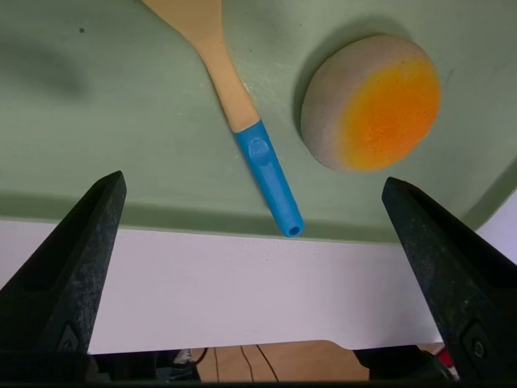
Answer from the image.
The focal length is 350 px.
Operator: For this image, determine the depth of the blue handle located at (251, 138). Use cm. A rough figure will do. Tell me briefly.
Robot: Around 16cm.
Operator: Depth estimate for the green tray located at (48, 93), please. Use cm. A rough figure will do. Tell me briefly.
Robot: Depth: 14cm.
